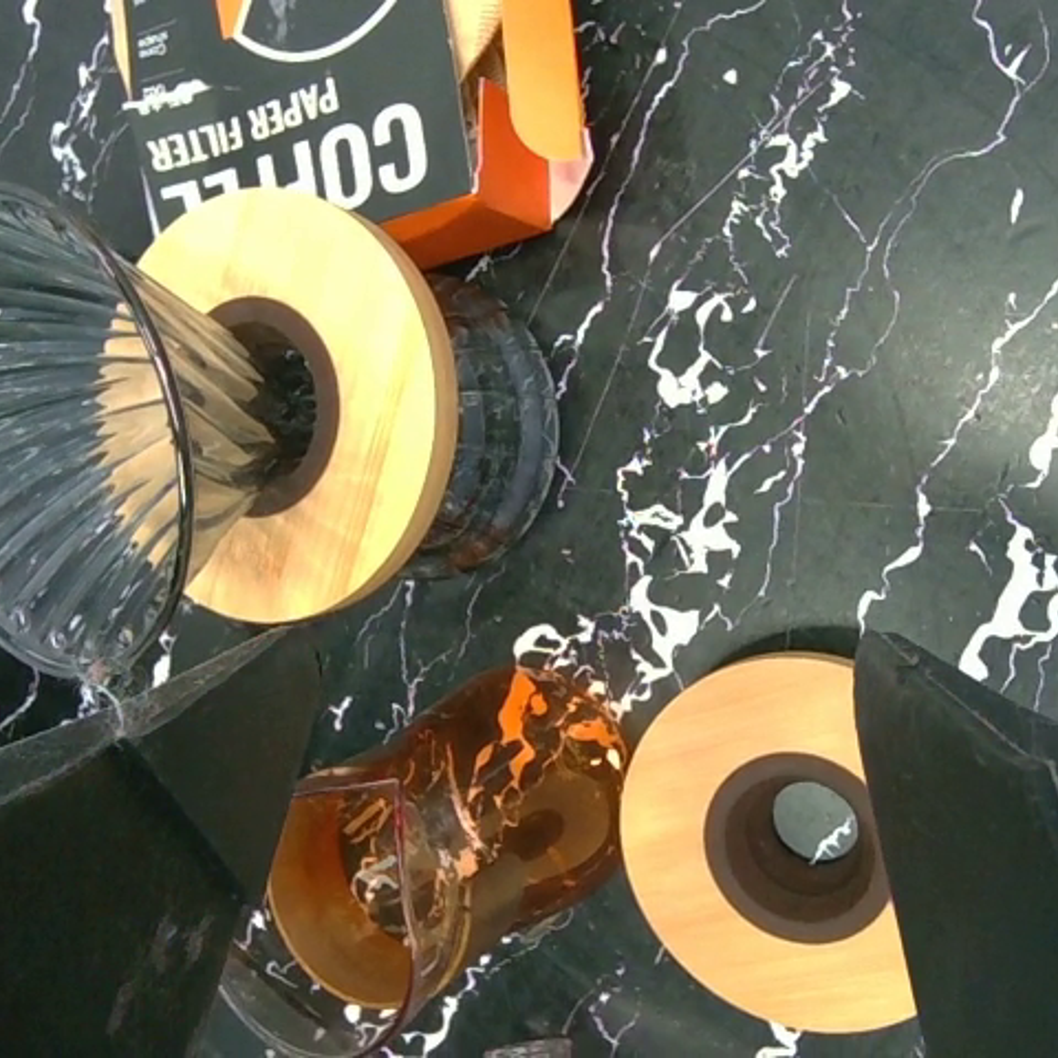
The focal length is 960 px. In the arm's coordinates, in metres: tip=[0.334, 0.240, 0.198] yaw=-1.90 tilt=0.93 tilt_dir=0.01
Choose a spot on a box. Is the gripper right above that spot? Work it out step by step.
Box: pixel (292, 93)
Where the gripper would land: (821, 580)
Offset right in the image ≈ -0.164 m
Offset up in the image ≈ 0.165 m
Image right, in the arm's axes = (cos(yaw), sin(yaw)) = (cos(-1.90), sin(-1.90)) = (-0.323, -0.946)
Image up, in the arm's axes = (-sin(yaw), cos(yaw)) = (0.946, -0.323)
Move = offset right × image right + offset up × image up = -0.164 × (-0.323, -0.946) + 0.165 × (0.946, -0.323) = (0.209, 0.102) m
Goal = tip + move = (0.334, 0.240) + (0.209, 0.102) = (0.543, 0.342) m
Distance to move = √(0.209² + 0.102²) = 0.233 m
Lined up (within 0.02 m)? 0.233 ≥ 0.02, so no
